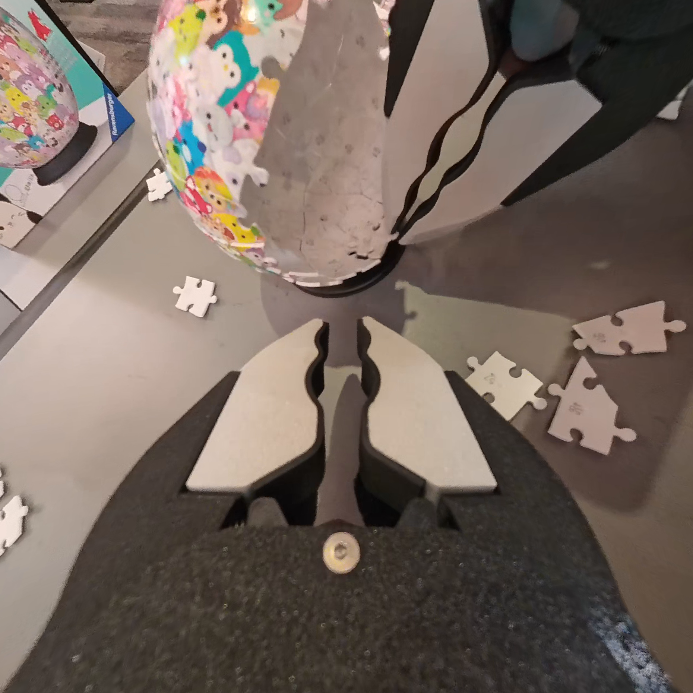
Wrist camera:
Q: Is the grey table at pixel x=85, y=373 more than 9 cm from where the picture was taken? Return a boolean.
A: True
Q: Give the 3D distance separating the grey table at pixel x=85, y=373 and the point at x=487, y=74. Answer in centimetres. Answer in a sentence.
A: Going straight from the grey table at pixel x=85, y=373 to the point at x=487, y=74 covers 29.4 cm.
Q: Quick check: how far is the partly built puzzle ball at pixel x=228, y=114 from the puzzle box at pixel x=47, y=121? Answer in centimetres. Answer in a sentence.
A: The partly built puzzle ball at pixel x=228, y=114 and the puzzle box at pixel x=47, y=121 are 34.6 cm apart.
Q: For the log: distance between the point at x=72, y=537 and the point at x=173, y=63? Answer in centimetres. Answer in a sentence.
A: A string stretched from the point at x=72, y=537 to the point at x=173, y=63 would measure 24.6 cm.
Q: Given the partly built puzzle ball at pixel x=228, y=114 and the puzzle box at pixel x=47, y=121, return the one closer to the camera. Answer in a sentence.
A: From the camera's viewpoint, the closer of the partly built puzzle ball at pixel x=228, y=114 and the puzzle box at pixel x=47, y=121 is the partly built puzzle ball.
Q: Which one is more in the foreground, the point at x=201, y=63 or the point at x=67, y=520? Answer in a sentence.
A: Comparing the point at x=201, y=63 and the point at x=67, y=520, the smaller distance from the camera belongs to the point at x=201, y=63.
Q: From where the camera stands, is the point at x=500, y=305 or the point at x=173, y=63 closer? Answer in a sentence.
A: Of the point at x=500, y=305 and the point at x=173, y=63, the lower depth value goes to the point at x=173, y=63.
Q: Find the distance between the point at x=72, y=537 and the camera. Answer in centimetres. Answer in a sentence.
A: The z-distance from the camera to the point at x=72, y=537 is 18.0 cm.
